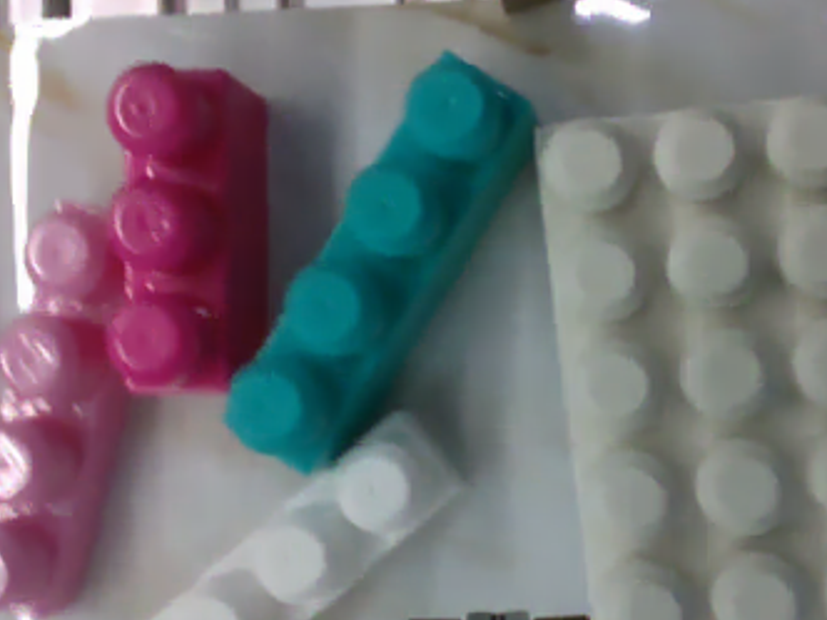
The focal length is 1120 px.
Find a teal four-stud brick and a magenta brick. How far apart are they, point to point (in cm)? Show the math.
Teal four-stud brick: at (379, 260), depth ≈ 31.9 cm
Magenta brick: at (180, 222), depth ≈ 31.5 cm
Offset across the image ≈ 5.6 cm
Depth offset = 31.9 - 31.5 = 0.4 cm
Straight-line distance = √(offset across the image² + depth offset²) = √(5.6² + 0.4²) = 5.6 cm
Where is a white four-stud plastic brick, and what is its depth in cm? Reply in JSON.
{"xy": [285, 563], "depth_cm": 32.9}
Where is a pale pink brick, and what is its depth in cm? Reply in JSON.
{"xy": [41, 424], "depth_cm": 34.1}
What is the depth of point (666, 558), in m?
0.323
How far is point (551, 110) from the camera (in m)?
0.364
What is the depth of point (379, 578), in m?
0.363
